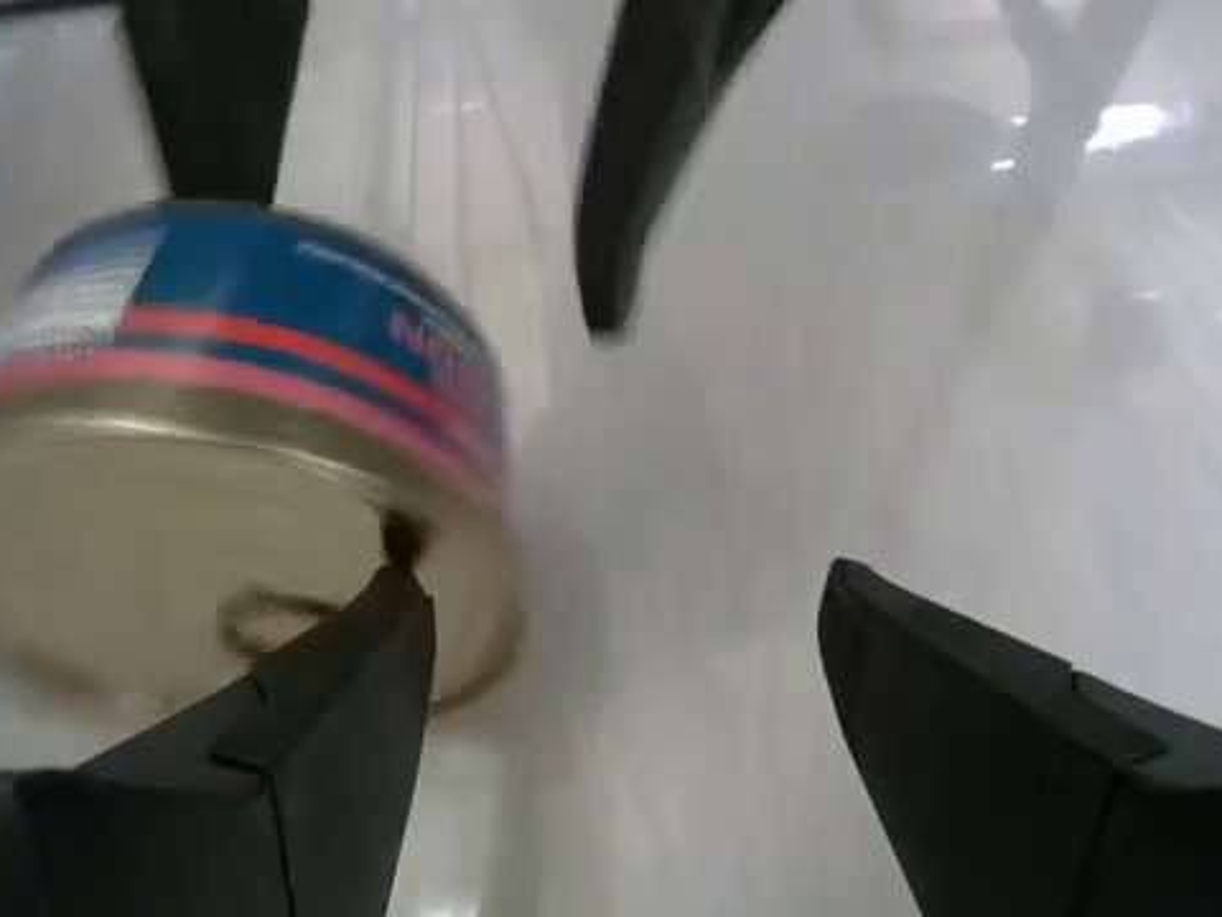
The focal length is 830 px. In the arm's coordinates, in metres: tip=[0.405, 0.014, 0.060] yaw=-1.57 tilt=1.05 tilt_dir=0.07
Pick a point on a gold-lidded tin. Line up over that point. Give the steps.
Gold-lidded tin: at (222, 406)
Where the gripper would land: (642, 743)
Gap right in the picture: about -0.043 m
Gap up in the picture: about 0.010 m
Picture right, in the arm's axes = (cos(yaw), sin(yaw)) = (cos(-1.57), sin(-1.57)) = (0.001, -1.000)
Picture up, in the arm's axes = (-sin(yaw), cos(yaw)) = (1.000, 0.001)
Move = gap right * picture right + gap up * picture up = -0.043 * (0.001, -1.000) + 0.010 * (1.000, 0.001) = (0.010, 0.043) m
New position = tip + move = (0.405, 0.014) + (0.010, 0.043) = (0.415, 0.057) m
Distance to move = sqrt(0.010^2 + 0.043^2) = 0.044 m
Lined up before the move (within 0.02 m)? 0.044 >= 0.02, so no
